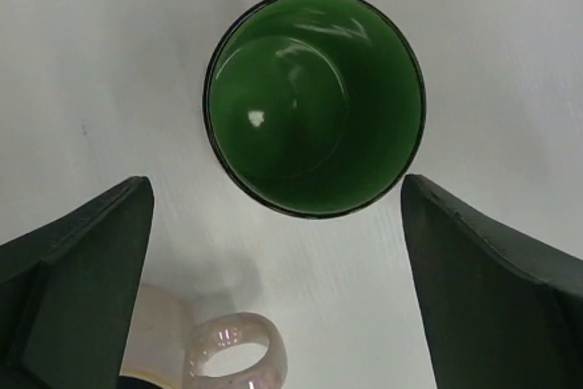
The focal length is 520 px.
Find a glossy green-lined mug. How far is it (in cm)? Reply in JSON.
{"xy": [313, 91], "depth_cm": 33.0}
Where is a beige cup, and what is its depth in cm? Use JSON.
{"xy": [168, 351], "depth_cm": 24.1}
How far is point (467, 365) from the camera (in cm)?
9.6
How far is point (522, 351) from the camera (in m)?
0.074
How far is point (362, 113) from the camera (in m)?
0.305
